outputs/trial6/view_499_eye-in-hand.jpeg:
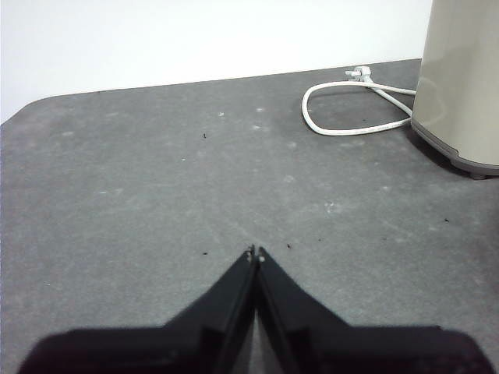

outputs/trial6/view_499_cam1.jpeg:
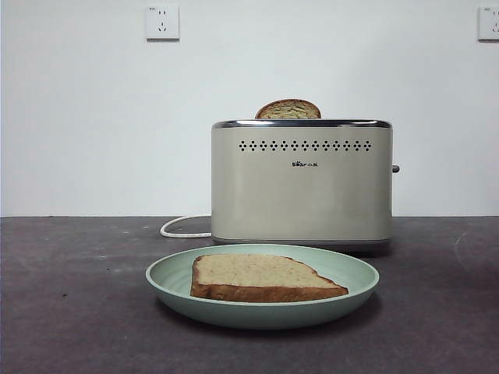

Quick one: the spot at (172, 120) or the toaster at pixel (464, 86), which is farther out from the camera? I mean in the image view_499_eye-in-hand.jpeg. spot at (172, 120)
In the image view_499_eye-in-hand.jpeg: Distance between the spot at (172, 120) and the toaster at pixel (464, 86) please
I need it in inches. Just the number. 16.0
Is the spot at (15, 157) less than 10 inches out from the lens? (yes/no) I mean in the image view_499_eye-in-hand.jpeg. No.
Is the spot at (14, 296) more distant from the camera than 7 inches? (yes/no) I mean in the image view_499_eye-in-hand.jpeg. Yes.
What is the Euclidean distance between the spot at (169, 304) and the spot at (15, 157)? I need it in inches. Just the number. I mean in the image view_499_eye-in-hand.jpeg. 14.8
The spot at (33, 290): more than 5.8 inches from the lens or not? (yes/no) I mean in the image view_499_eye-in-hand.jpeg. Yes.
